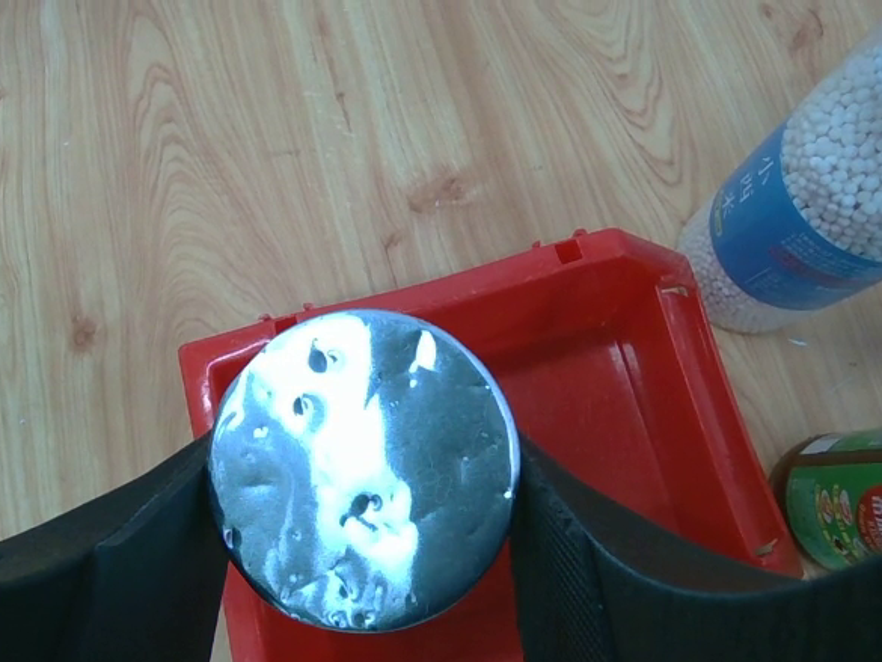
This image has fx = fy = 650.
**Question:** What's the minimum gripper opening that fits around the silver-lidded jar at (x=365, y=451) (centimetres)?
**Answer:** 5.4

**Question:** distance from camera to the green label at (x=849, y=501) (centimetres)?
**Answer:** 19.9

